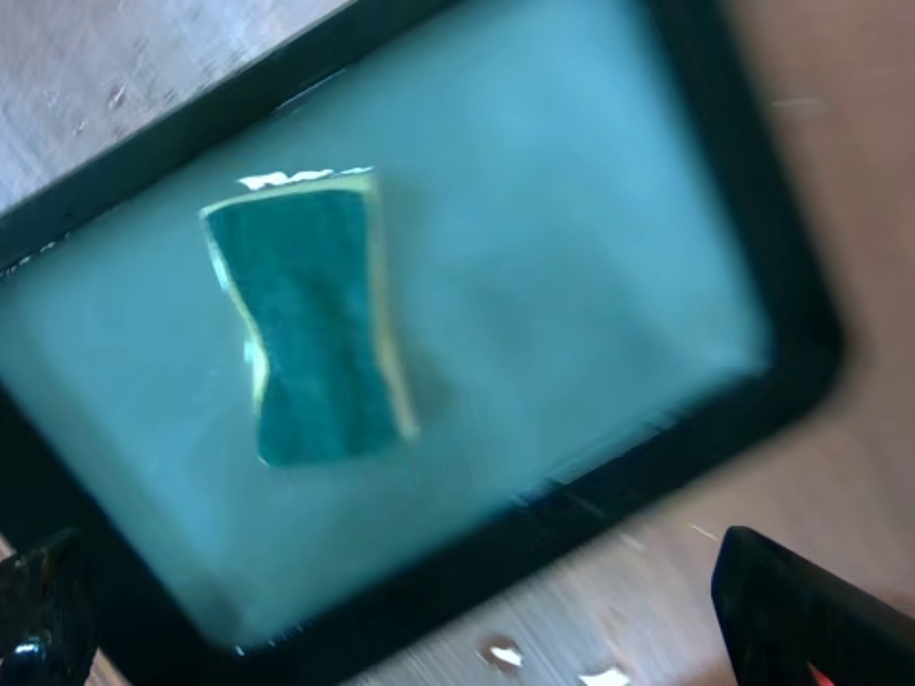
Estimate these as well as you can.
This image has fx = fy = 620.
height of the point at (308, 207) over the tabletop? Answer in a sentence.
It's 2.9 centimeters up.
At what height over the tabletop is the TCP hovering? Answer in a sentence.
The tips are 13.4 centimeters up.
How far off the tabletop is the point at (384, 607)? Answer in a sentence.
Its height is 0.0 centimeters.
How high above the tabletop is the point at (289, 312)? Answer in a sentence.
It's 2.7 centimeters up.
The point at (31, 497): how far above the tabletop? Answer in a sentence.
Its height is 1.9 centimeters.
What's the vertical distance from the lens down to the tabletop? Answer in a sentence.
It's 21.8 centimeters up.
